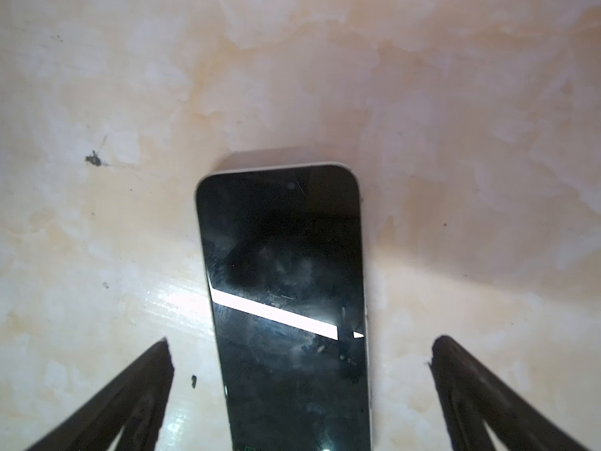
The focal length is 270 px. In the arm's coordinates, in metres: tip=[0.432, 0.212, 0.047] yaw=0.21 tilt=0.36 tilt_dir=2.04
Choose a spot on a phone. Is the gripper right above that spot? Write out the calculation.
Phone: pixel (279, 220)
Spot straight below the gripper: (310, 315)
Offset right in the picture: about -0.014 m
Offset up in the picture: about 0.041 m
Picture right, in the arm's axes = (cos(yaw), sin(yaw)) = (cos(0.21), sin(0.21)) = (0.978, 0.208)
Picture up, in the arm's axes = (-sin(yaw), cos(yaw)) = (-0.208, 0.978)
Move = offset right * picture right + offset up * picture up = -0.014 * (0.978, 0.208) + 0.041 * (-0.208, 0.978) = (-0.022, 0.037) m
Goal = tip + move = (0.432, 0.212) + (-0.022, 0.037) = (0.410, 0.249) m
Distance to move = sqrt((-0.022)^2 + 0.037^2) = 0.043 m
Lined up (within 0.02 m)? 0.043 >= 0.02, so no
